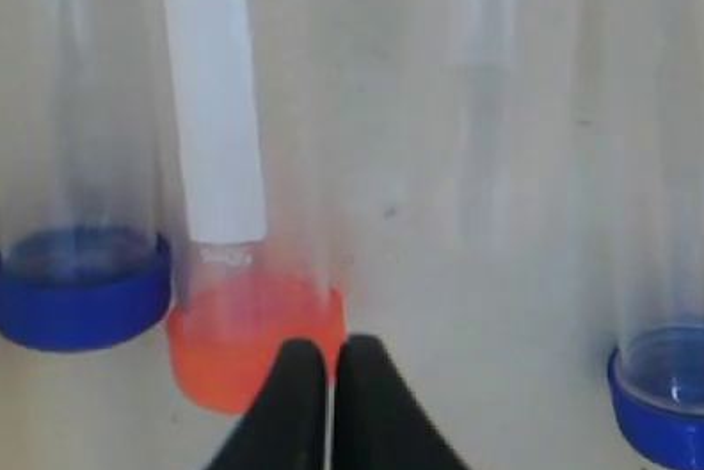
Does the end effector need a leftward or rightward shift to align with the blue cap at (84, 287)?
Easy: left.
